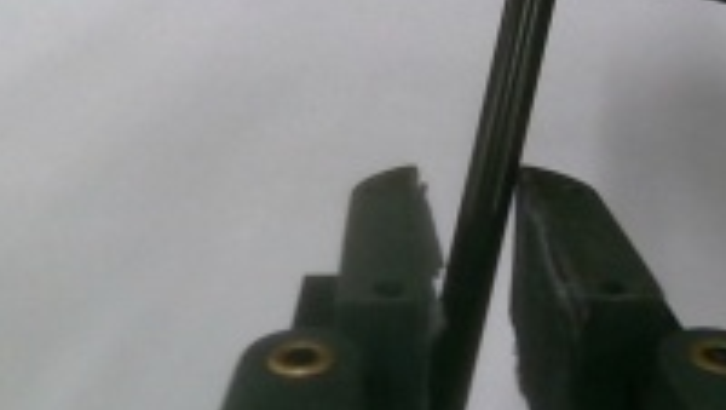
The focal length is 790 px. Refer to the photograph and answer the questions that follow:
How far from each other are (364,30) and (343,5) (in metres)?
0.031

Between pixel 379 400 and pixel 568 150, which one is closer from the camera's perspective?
pixel 379 400

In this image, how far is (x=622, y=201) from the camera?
0.297 meters

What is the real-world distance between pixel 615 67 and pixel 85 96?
0.246m

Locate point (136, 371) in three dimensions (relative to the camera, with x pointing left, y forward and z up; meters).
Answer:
(0.060, 0.213, -0.044)

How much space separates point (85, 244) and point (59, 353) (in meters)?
0.044

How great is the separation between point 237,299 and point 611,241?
0.540ft

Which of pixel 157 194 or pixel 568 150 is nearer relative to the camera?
pixel 157 194

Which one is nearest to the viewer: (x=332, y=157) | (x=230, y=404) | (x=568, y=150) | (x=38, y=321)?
(x=230, y=404)

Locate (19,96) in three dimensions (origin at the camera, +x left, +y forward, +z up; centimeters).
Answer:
(13.3, 31.1, 4.3)

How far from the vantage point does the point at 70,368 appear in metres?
0.212

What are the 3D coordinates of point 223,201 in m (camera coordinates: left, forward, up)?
(0.048, 0.273, 0.001)

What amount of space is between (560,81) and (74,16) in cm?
22.8

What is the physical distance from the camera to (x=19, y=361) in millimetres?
212

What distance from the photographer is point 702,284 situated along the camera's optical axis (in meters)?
0.263

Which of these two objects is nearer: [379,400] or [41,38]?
[379,400]

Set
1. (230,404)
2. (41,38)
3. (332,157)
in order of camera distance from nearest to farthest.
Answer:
(230,404) < (332,157) < (41,38)

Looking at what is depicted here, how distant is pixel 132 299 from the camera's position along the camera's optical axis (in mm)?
233

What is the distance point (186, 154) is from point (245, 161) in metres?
0.021

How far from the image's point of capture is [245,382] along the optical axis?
69mm

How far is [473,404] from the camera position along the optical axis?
0.708 ft

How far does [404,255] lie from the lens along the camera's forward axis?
8.8cm

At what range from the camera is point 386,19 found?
1.309 feet
